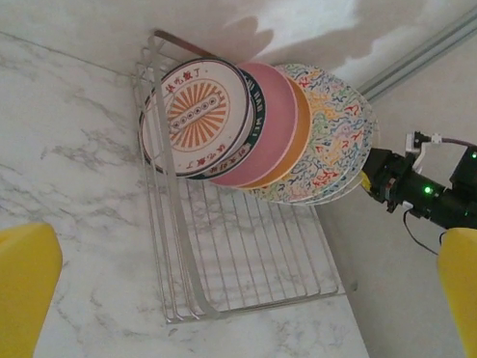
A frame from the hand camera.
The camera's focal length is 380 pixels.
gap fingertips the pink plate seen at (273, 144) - 422 mm
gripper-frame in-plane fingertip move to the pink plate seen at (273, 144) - 30 mm to the right, then 200 mm down
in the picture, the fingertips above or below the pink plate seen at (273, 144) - below
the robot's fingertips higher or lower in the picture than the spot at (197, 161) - lower
